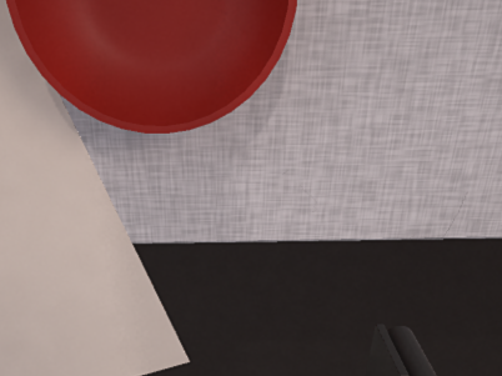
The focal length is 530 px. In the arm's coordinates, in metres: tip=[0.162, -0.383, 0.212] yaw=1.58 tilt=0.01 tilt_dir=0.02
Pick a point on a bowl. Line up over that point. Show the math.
Bowl: pixel (152, 18)
Going straight down, the gripper lands at: (175, 138)
Error right in the image ~ -0.009 m
Error up in the image ~ 0.048 m
Image right, in the arm's axes = (cos(yaw), sin(yaw)) = (cos(1.58), sin(1.58)) = (-0.009, 1.000)
Image up, in the arm's axes = (-sin(yaw), cos(yaw)) = (-1.000, -0.009)
Move = error right * image right + error up * image up = -0.009 * (-0.009, 1.000) + 0.048 * (-1.000, -0.009) = (-0.048, -0.009) m
New position = tip + move = (0.162, -0.383) + (-0.048, -0.009) = (0.114, -0.392) m
Length of the move = sqrt((-0.048)**2 + (-0.009)**2) = 0.049 m
Lined up to begin with (within 0.02 m)? 0.049 >= 0.02, so no
